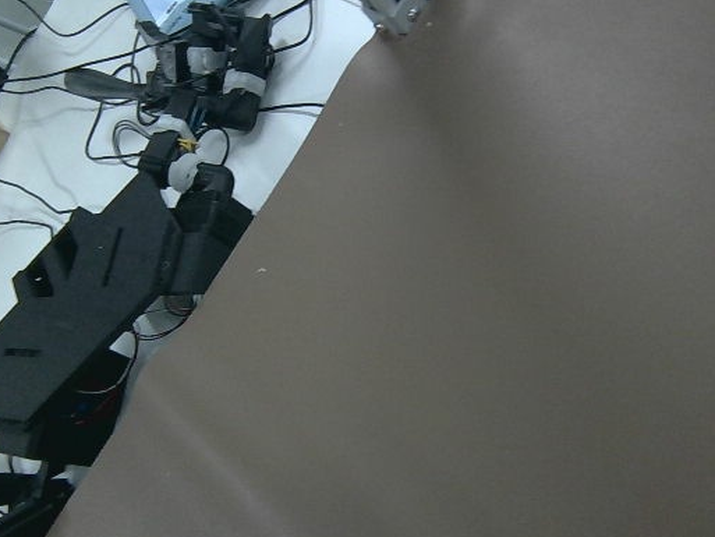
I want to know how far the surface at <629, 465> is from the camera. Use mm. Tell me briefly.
322 mm, roughly.
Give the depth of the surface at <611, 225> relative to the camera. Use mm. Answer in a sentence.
The surface at <611, 225> sits about 359 mm away.
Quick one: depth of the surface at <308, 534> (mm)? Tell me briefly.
Maybe 406 mm.
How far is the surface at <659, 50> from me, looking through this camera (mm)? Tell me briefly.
Around 371 mm.
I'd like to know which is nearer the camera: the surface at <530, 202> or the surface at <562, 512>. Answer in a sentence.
The nearer one is the surface at <562, 512>.
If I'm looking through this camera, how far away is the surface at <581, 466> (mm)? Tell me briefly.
Estimated at 334 mm.
